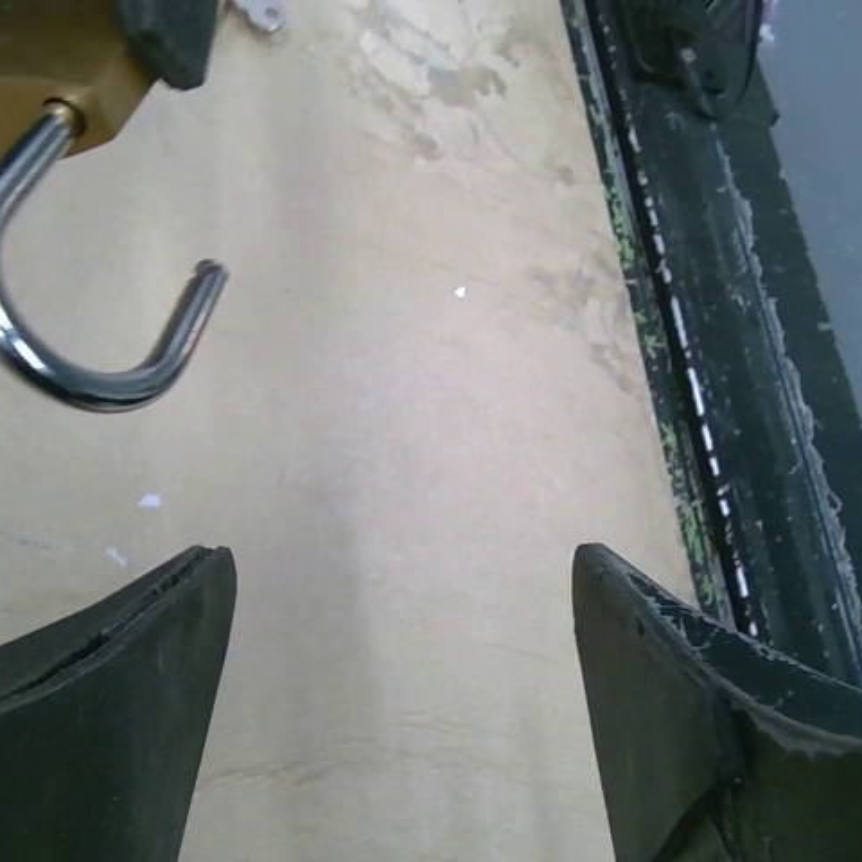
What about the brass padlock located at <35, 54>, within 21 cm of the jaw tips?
yep
